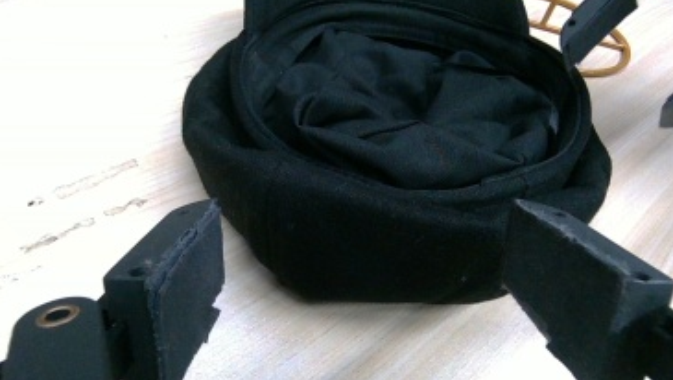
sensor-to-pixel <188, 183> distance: 207 millimetres
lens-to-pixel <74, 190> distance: 195 millimetres
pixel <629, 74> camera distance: 349 millimetres
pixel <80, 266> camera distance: 169 millimetres
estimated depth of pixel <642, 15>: 441 millimetres
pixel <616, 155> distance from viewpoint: 272 millimetres
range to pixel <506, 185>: 155 millimetres
